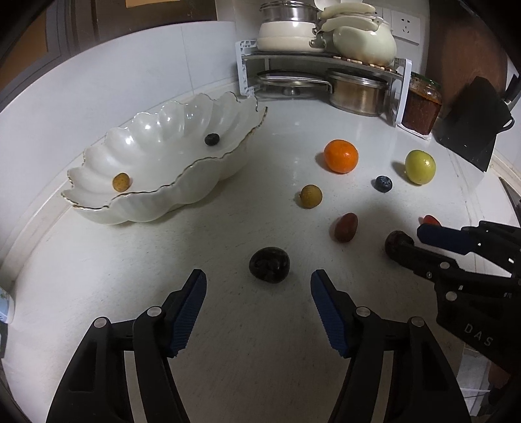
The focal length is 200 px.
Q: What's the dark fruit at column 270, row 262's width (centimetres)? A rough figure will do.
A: Approximately 3 cm
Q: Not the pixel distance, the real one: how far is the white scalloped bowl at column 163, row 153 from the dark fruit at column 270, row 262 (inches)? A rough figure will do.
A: Approximately 10 in
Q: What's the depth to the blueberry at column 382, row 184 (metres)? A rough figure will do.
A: Approximately 0.20 m
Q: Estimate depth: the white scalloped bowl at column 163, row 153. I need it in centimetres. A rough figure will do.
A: Approximately 28 cm
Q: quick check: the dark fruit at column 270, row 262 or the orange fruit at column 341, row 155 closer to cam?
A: The dark fruit
